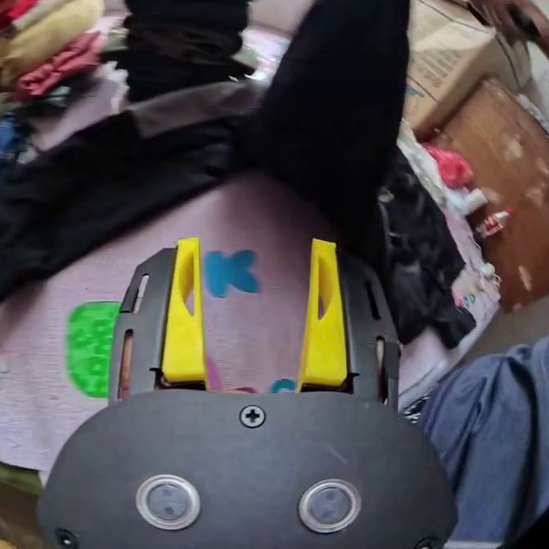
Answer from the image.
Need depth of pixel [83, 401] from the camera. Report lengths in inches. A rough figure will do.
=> 8 in
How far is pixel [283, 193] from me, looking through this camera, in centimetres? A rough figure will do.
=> 43 cm
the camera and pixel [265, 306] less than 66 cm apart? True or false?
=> true
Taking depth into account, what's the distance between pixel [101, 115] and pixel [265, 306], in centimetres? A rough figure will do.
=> 53 cm
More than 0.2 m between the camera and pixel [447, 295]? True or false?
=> true
